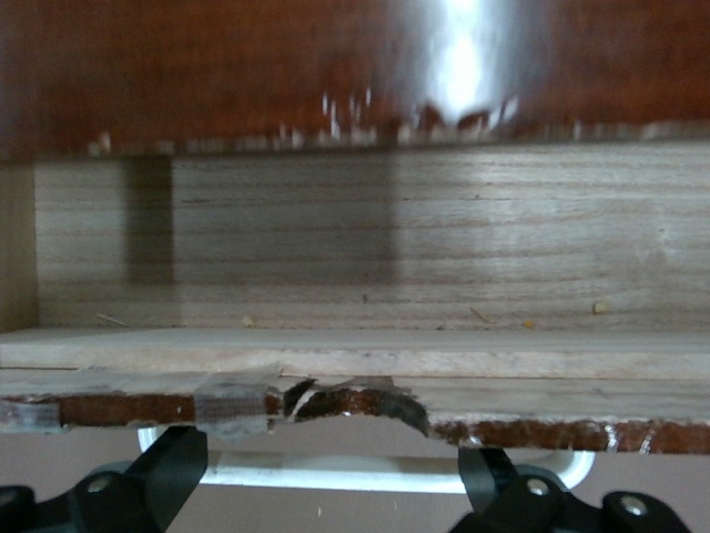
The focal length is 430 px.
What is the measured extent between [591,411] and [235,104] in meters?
0.10

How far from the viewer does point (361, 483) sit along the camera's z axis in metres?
0.18

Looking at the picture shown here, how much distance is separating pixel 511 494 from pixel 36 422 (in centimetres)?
11.5

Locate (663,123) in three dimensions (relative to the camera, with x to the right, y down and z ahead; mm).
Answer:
(65, -31, 90)

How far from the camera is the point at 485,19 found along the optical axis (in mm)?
93

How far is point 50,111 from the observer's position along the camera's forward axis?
9.9 cm

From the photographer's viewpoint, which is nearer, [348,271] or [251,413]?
[251,413]

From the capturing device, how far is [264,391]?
0.10m

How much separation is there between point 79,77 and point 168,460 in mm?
103

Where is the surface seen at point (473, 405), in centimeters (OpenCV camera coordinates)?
(2.6, 3.0, 9.7)

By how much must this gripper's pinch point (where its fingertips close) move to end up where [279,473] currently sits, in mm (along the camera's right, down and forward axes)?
(-23, 22, 14)

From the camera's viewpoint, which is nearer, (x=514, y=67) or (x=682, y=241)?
(x=514, y=67)

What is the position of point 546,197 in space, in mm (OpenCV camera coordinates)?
(72, -28, 164)

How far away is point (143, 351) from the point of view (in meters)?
0.12

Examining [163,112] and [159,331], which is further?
[159,331]

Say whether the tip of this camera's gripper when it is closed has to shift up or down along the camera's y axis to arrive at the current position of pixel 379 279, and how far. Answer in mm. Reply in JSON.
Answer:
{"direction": "up", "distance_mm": 59}

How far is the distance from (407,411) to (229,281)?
10.1cm

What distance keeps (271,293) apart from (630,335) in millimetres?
133

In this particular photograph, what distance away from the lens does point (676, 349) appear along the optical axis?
121mm

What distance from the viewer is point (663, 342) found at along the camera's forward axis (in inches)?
5.26

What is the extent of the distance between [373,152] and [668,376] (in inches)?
4.65

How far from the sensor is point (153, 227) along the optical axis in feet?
0.57

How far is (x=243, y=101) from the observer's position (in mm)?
96

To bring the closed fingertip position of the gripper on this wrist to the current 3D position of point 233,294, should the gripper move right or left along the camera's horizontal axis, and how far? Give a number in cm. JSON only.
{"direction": "left", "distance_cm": 4.0}

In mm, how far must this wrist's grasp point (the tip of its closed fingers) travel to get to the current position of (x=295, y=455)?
31
